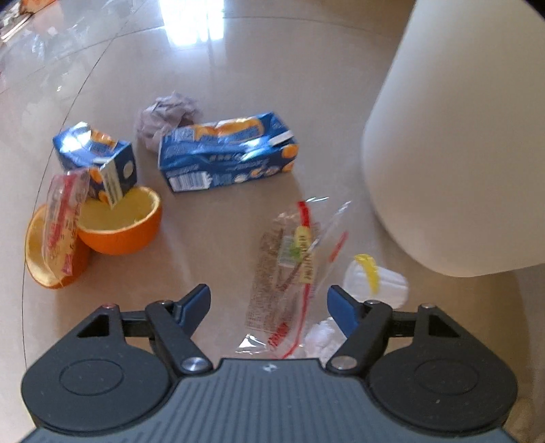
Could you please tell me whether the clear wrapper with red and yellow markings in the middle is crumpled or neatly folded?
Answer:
Crumpled
In this image, is the snack wrapper at (290,272) over 8.7 centimetres away from the camera?
Answer:
yes
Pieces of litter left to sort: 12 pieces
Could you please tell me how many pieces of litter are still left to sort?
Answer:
There are 12 pieces of litter left to sort.
Checking: how far is the point at (284,284) from my camera right now? Answer in a sentence.
Answer:
The estimated depth of the point at (284,284) from the camera is 20.8 centimetres.
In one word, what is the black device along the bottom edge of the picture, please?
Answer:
Gripper
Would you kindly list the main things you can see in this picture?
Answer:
Wrappers, blue cartons, orange peel pieces, crumpled scraps, a white container and a black gripper
